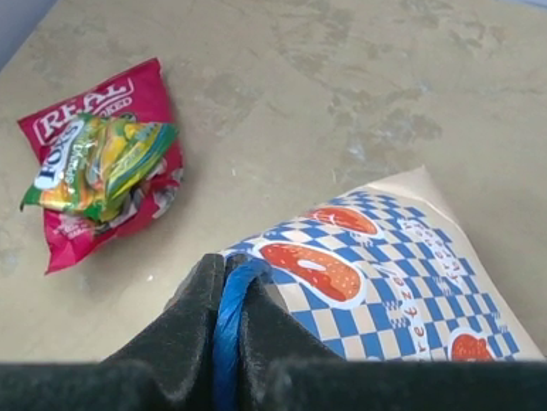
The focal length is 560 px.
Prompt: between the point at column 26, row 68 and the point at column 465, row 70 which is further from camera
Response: point at column 26, row 68

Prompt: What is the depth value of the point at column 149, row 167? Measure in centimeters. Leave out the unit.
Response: 57.8

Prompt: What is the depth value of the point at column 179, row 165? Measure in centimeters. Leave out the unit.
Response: 62.5

